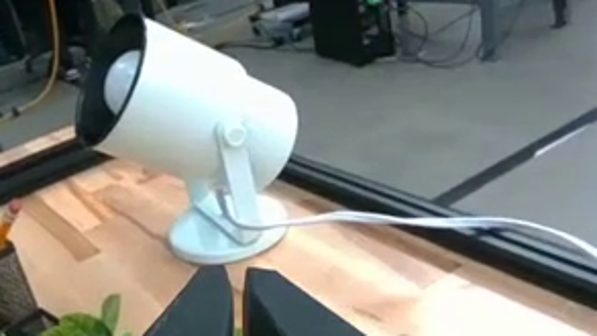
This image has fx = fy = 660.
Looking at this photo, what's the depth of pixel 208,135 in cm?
49
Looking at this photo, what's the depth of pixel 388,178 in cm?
246
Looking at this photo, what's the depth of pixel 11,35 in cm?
387
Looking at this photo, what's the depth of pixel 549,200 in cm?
219
